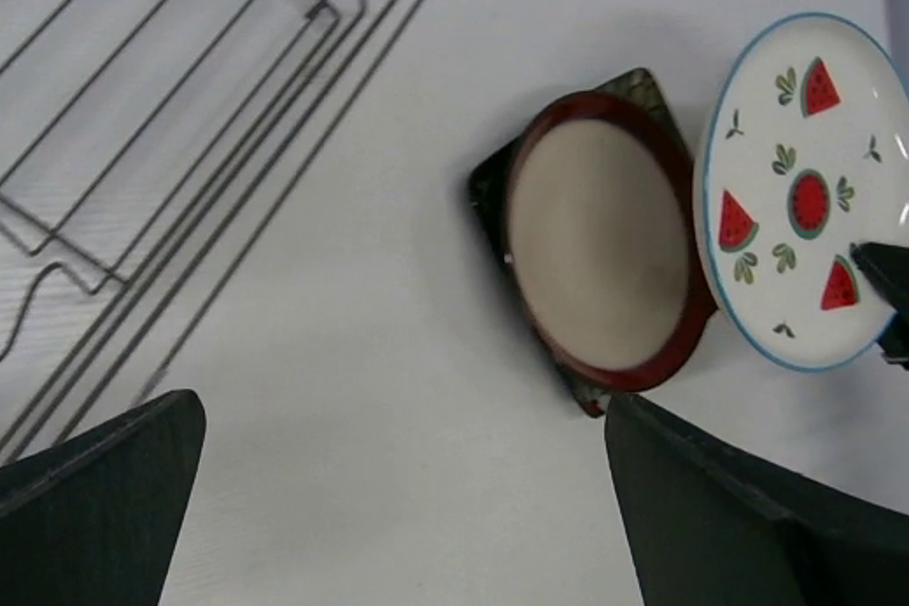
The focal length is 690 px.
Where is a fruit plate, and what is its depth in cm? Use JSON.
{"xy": [811, 149], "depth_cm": 41.9}
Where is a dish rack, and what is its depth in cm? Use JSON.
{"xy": [114, 77], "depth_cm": 34.5}
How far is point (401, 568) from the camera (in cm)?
41.8
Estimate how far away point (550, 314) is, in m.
0.424
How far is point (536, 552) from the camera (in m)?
0.464
